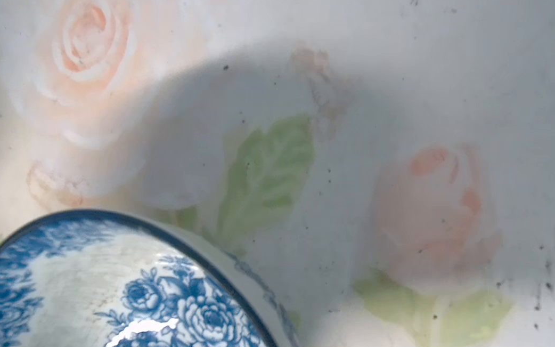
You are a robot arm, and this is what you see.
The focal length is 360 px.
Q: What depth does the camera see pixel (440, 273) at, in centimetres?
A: approximately 12.2 centimetres
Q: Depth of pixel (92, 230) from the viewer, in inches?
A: approximately 3.9 inches
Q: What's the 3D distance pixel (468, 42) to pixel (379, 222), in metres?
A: approximately 0.062 metres
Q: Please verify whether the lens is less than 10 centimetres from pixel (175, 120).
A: no
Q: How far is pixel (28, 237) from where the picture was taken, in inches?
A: approximately 3.8 inches
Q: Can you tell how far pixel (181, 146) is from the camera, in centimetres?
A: approximately 15.1 centimetres
